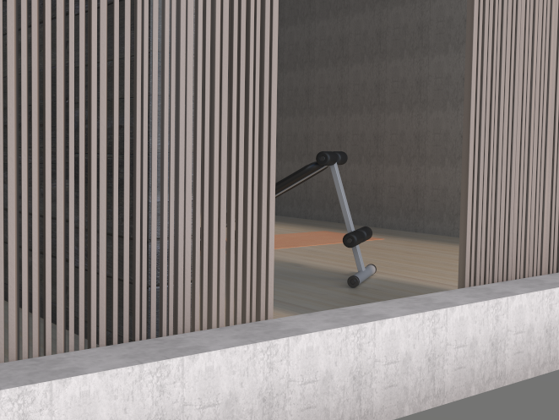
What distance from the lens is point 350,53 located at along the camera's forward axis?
764 cm

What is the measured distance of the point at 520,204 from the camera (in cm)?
303

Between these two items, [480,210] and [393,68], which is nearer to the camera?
[480,210]

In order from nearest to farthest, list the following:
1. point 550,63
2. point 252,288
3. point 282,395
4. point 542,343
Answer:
point 282,395
point 252,288
point 542,343
point 550,63

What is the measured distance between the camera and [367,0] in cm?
743

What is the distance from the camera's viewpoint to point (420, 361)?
7.74ft

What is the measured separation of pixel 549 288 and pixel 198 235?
1.46 m

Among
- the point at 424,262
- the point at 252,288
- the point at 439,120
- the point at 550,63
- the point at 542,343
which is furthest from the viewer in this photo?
the point at 439,120

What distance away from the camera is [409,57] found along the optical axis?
23.2 ft

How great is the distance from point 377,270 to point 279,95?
13.4 feet

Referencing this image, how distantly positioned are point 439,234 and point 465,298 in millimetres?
4397

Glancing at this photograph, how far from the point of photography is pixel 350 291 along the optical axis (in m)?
4.08

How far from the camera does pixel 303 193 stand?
824 centimetres

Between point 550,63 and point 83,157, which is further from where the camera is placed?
point 550,63

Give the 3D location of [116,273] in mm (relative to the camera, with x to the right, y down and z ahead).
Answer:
(-413, 160, 1871)

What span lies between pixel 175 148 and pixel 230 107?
8.0 inches

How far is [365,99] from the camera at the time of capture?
24.7 ft

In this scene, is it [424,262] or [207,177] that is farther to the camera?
[424,262]

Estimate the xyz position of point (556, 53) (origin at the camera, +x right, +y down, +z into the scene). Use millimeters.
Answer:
(1129, -639, 3149)

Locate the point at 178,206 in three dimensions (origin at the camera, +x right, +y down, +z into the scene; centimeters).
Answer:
(-27, -1, 199)

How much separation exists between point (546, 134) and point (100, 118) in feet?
6.59

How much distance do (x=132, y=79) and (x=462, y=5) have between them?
475 cm

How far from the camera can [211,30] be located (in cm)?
205
